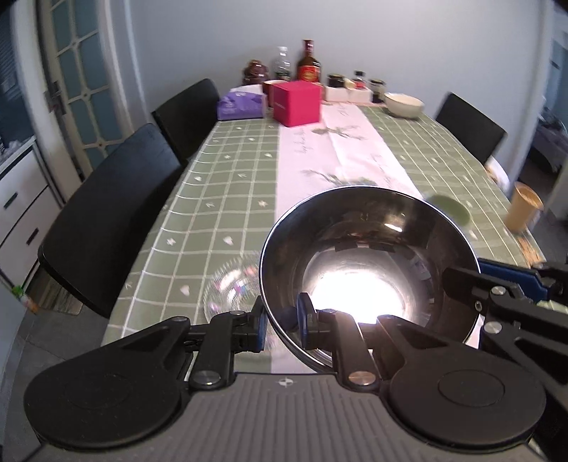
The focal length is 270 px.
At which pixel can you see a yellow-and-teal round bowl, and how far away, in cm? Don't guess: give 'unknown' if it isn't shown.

unknown

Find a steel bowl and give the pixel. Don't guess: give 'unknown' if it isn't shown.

(367, 263)

